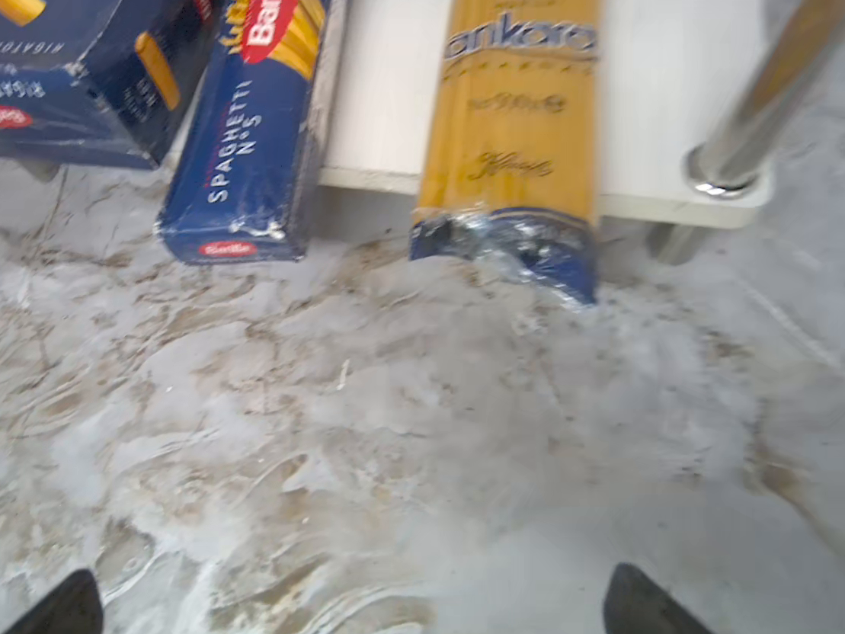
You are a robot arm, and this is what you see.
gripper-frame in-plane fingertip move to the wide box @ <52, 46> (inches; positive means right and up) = -6, 3
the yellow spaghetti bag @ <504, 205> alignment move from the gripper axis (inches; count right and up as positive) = 2, 1
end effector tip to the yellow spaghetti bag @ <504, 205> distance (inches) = 6
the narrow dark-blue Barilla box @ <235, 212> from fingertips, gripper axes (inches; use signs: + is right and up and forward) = -2, 1, 7
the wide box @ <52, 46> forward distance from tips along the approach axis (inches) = 9
